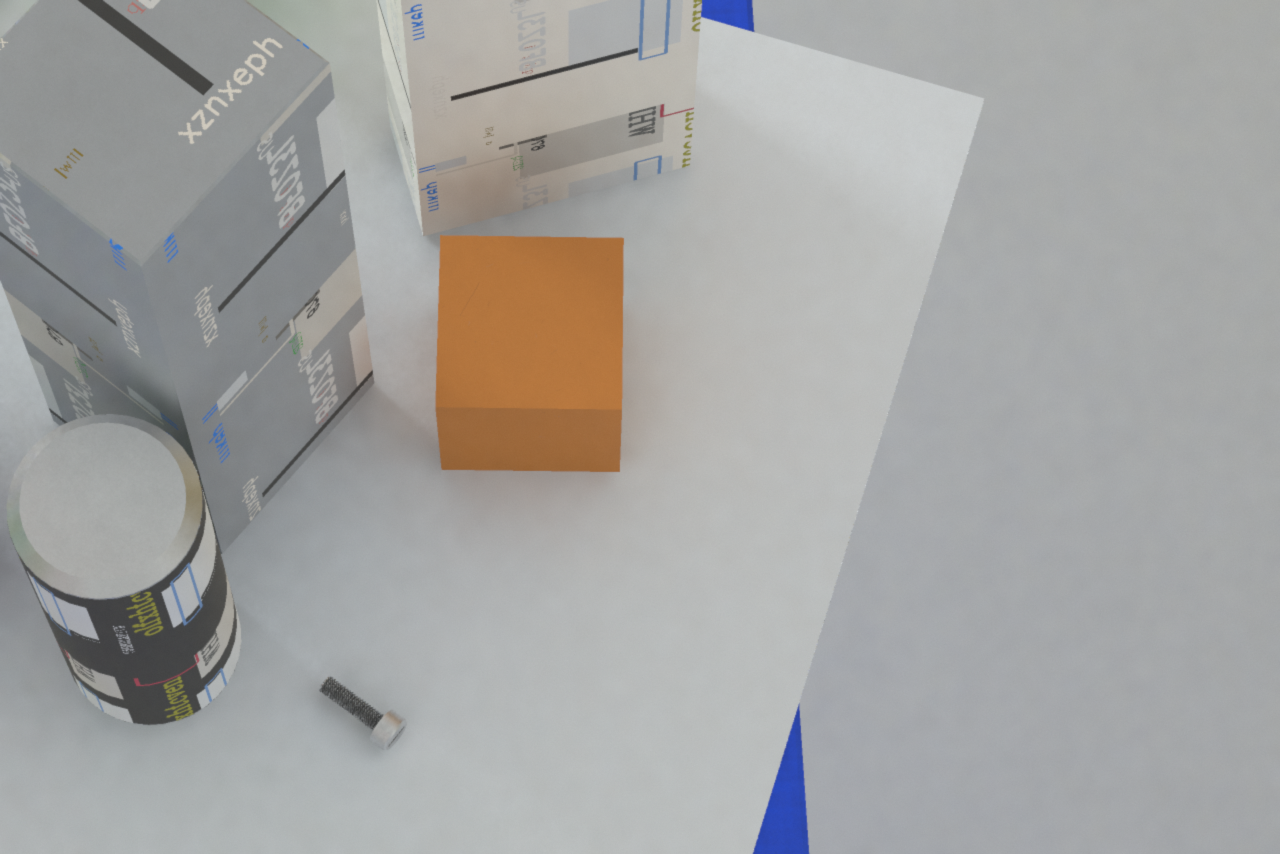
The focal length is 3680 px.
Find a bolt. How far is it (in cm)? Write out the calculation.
Position in the image: (366, 714)
Edge pixels: (324, 682), (398, 738)
Apparent span = √((398 - 324)² + (738 - 682)²) = 93 px
Real span ≈ 2.9 cm
Depth = focal length × real span / apparent span = 3680 × 2.9 / 93 = 114.8 cm
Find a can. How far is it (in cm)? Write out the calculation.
Position in the image: (126, 567)
Edge pixels: (41, 606), (214, 532)
Apparent span = √((214 - 41)² + (606 - 532)²) = 188 px
Real span ≈ 5.2 cm
Depth = focal length × real span / apparent span = 3680 × 5.2 / 188 = 101.8 cm
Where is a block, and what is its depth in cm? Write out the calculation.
Position in the image: (530, 353)
Edge pixels: (527, 470), (531, 236)
Apparent span = √((531 - 527)² + (470 - 236)²) = 234 px
Real span ≈ 7.6 cm
Depth = focal length × real span / apparent span = 3680 × 7.6 / 234 = 119.5 cm
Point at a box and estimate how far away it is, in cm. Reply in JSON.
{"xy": [182, 233], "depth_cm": 92.6}
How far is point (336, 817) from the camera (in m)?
1.103
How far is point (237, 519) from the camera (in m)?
1.120
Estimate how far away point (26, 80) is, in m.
0.932
